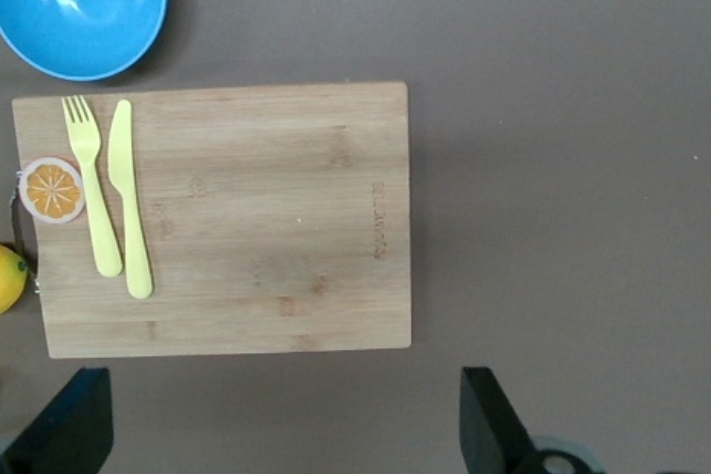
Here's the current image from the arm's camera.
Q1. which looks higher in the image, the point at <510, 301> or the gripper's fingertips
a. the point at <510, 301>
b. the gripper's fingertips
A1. a

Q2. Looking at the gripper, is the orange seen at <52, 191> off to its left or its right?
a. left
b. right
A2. a

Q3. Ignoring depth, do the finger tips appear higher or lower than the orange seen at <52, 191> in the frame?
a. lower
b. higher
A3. a

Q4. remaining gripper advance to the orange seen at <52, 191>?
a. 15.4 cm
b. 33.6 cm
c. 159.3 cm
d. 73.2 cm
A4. b

